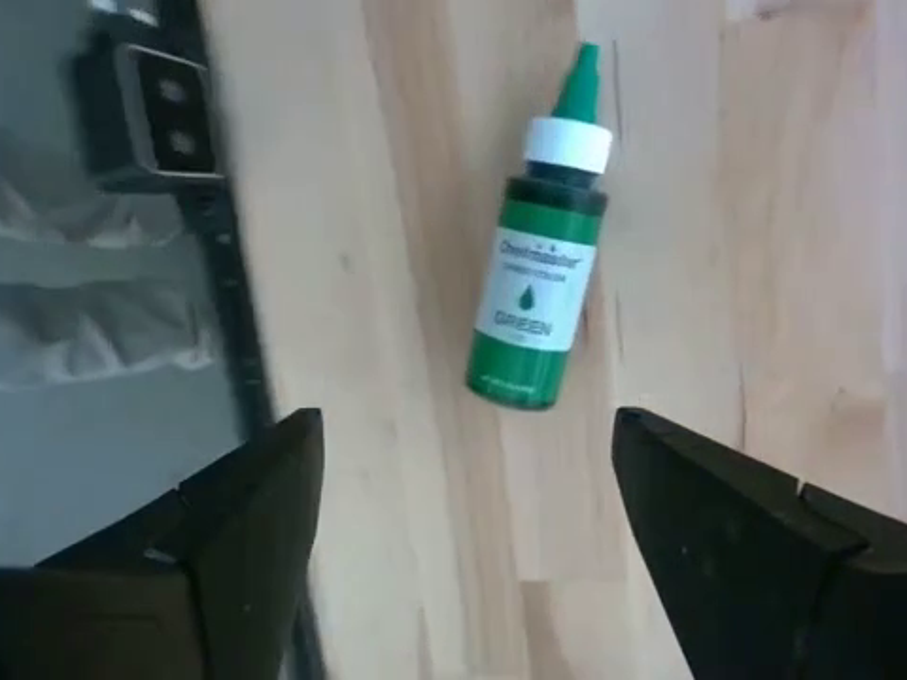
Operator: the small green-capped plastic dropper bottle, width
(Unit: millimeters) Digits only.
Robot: 32
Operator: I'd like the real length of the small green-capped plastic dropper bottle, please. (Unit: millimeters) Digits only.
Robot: 119
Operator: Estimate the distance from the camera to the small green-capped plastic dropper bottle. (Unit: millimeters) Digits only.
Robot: 197
